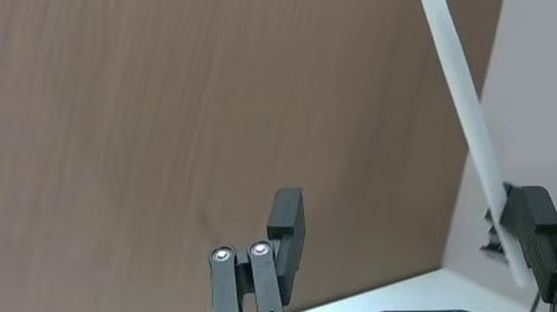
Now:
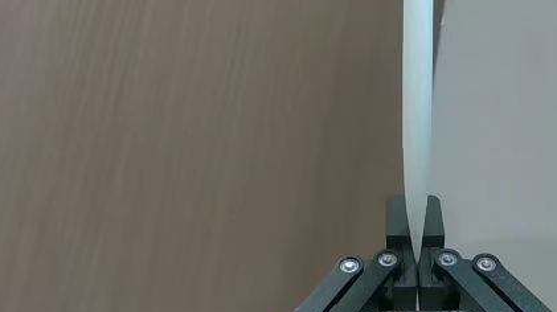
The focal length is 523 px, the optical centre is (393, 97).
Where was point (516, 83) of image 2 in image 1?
out of view
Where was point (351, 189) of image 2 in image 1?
[410, 103]
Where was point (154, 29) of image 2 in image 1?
out of view
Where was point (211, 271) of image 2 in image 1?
[283, 158]
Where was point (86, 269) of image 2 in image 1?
[187, 141]
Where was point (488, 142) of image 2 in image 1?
[547, 71]
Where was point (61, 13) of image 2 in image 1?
out of view
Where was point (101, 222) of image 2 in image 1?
[198, 105]
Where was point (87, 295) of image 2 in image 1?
[188, 162]
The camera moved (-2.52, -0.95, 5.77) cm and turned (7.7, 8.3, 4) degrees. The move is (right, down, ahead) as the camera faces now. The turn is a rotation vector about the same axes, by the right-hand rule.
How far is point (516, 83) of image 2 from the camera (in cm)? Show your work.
Match in image 1: out of view, so can't triangulate
Estimated depth ≈ 86.8 cm
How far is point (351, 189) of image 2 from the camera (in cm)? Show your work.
Match in image 1: (410, 103)
Lens distortion: small
Corrected for the turn = (410, 103) rotated by (-7.7, -8.3, -4) degrees = (337, 176)
Disparity in x = 337 − 351 = -14 px
Pixels from centre = 337 − 393 = -56 px
Depth = (focal length × move right − pixels from centre × move ahead) / disparity = (523 × (-2.52) − (-56) × 5.77) / (-14) = (-1317.96 − (-323.12)) / (-14) = -994.84 / (-14) = 71.1 cm
